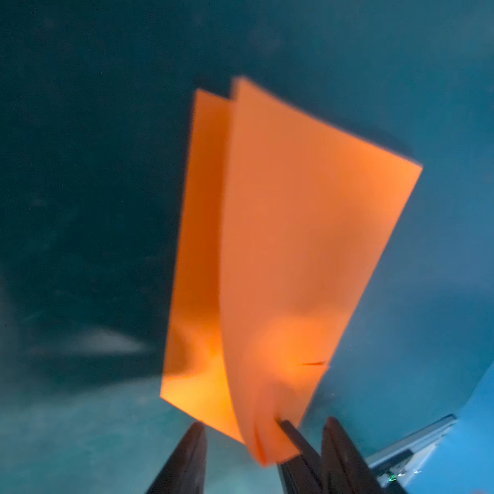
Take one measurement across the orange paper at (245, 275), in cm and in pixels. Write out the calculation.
True size ≈ 12.0 cm
Endpoints: (186, 411), (314, 119)
Apparent size = sqrt((314 - 186)^2 + (411 - 119)^2) = 319 px
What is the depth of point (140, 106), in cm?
6.5
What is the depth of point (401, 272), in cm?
16.4
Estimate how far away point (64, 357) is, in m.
0.08
